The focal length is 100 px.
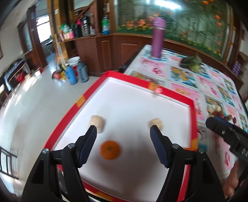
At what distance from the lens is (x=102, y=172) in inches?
4.82

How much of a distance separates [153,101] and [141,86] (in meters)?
0.054

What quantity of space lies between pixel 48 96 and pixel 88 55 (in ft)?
3.310

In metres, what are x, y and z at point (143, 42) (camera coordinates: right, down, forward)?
(0.260, -0.766, 1.086)

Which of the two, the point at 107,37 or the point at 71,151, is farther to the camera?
the point at 107,37

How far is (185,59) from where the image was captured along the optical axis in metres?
0.347

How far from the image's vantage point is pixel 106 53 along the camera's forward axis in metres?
1.320

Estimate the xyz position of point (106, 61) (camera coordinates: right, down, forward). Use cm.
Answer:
(-28.6, -62.1, 141.3)

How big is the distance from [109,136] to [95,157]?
4.8cm

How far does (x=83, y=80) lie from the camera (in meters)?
1.480

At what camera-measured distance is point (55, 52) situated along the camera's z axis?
1.433m

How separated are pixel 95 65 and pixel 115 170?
153.9 cm

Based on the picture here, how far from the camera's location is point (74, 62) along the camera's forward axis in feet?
4.504

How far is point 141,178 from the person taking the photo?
0.387ft

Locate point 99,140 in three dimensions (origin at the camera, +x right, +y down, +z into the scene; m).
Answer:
(-0.045, 0.073, 0.160)

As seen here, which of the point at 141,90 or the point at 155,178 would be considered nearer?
the point at 155,178

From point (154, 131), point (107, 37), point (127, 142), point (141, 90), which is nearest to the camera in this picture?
point (154, 131)

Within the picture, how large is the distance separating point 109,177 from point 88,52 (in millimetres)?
1538

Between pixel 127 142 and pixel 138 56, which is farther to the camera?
pixel 138 56

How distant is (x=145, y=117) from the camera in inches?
7.81

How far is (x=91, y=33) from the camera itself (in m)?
1.183

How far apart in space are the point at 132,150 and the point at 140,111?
0.292 feet

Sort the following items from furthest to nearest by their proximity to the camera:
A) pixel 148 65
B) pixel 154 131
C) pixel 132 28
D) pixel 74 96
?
pixel 74 96, pixel 132 28, pixel 148 65, pixel 154 131
